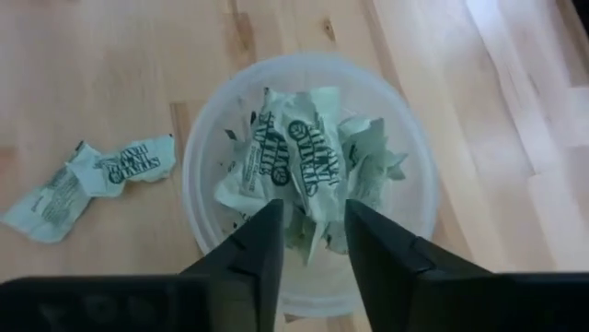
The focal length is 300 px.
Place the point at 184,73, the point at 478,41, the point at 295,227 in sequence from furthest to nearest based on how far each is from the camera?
the point at 478,41
the point at 184,73
the point at 295,227

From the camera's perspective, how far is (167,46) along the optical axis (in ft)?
0.676

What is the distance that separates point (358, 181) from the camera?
131mm

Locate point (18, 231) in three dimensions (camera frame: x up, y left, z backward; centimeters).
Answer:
(-3.7, 15.3, -16.6)

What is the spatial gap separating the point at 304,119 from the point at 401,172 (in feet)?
0.170

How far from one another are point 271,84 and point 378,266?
3.34 inches

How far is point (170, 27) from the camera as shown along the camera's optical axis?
21.0 cm

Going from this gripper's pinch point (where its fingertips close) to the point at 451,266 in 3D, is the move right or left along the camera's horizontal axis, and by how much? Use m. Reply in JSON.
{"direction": "right", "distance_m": 0.022}

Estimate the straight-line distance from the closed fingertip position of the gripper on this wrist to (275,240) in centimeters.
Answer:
3.2

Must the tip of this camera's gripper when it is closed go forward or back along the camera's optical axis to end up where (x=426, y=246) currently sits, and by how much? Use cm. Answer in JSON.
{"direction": "back", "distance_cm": 3.9}

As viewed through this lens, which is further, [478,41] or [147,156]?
[478,41]

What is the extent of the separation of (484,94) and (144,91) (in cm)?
27.0

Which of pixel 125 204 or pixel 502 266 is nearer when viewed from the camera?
pixel 125 204

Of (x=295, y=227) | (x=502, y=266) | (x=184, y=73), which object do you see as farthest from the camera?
(x=502, y=266)

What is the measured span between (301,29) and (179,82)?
0.332 ft

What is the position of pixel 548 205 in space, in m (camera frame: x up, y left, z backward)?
(-0.034, -0.212, -0.247)

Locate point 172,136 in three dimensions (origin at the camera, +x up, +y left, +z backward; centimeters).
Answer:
(1.8, 7.8, -19.5)

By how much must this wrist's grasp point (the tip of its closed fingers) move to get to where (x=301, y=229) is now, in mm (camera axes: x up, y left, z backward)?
(-7, 7, -10)

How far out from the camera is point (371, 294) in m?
0.082

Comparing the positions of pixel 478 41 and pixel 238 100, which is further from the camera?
pixel 478 41

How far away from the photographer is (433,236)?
0.219 metres

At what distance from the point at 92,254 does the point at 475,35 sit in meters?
0.341

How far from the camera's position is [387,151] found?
0.442ft

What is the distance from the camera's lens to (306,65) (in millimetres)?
131

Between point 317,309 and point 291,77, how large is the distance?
0.094 m

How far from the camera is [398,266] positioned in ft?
0.216

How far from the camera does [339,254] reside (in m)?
0.129
